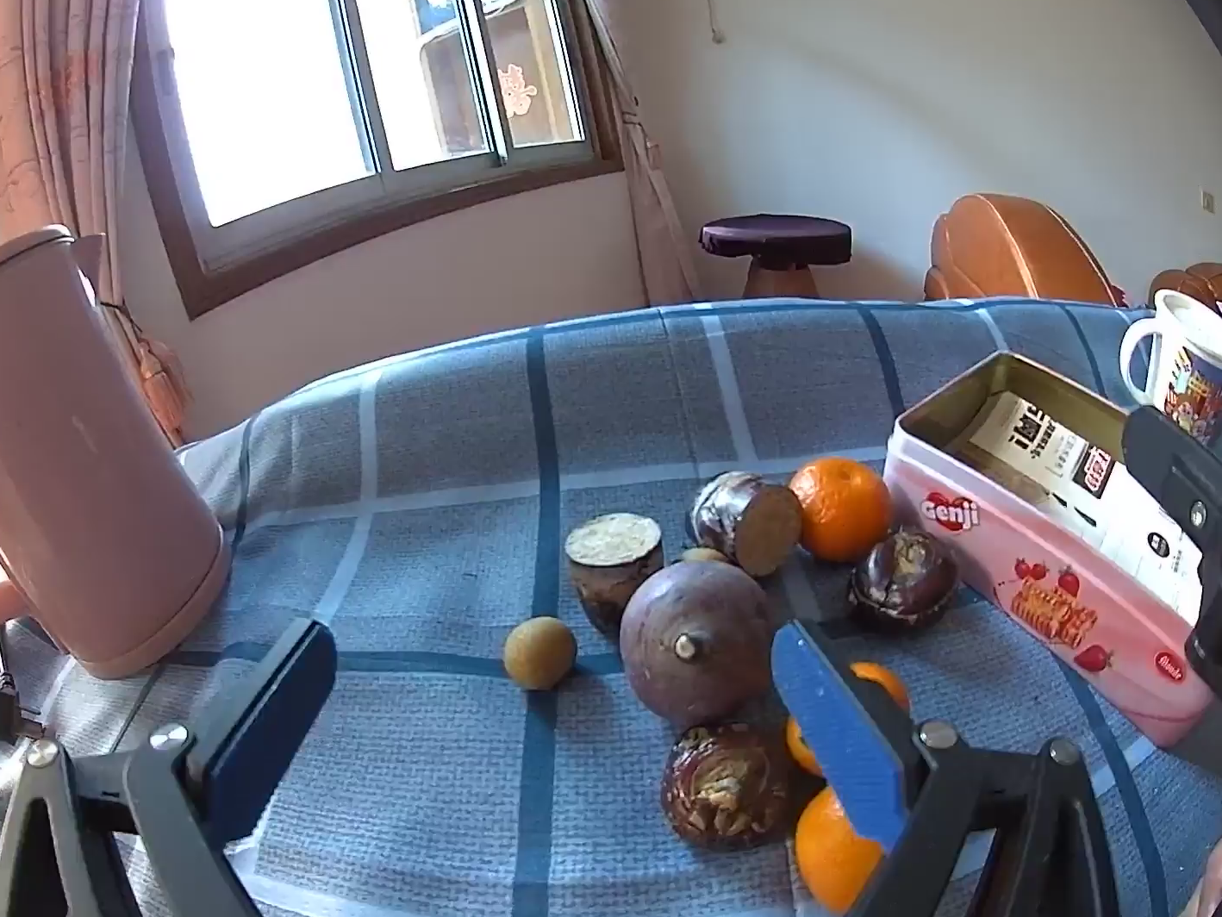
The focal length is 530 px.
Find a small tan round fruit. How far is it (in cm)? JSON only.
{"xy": [539, 651], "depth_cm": 17.3}
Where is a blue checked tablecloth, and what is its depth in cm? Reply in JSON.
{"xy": [439, 436], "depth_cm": 29.1}
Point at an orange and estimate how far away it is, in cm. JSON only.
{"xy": [841, 509], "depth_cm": 18.5}
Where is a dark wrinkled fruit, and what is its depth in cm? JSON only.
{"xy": [901, 578], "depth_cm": 15.7}
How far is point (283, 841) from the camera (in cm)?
13.1
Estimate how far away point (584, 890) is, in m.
0.113
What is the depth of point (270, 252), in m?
0.906
